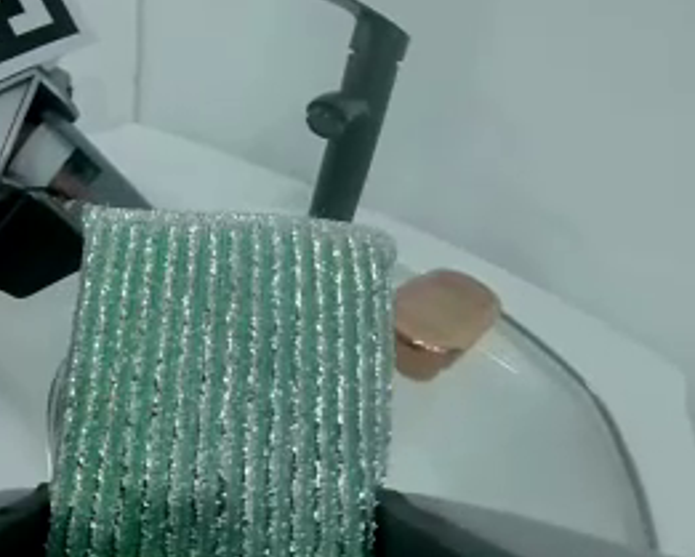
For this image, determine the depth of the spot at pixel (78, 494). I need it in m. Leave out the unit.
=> 0.057
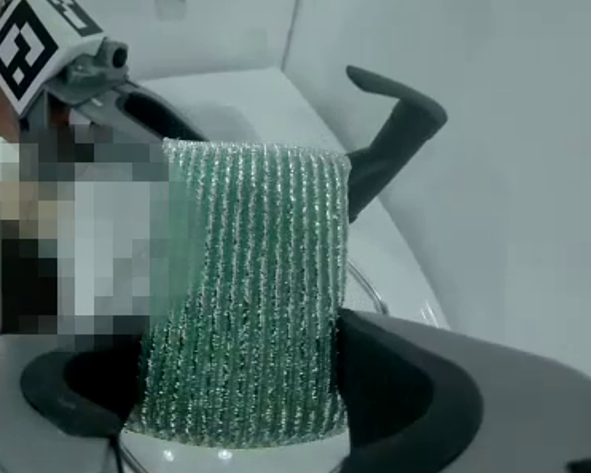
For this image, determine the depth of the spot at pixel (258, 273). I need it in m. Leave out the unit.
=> 0.081
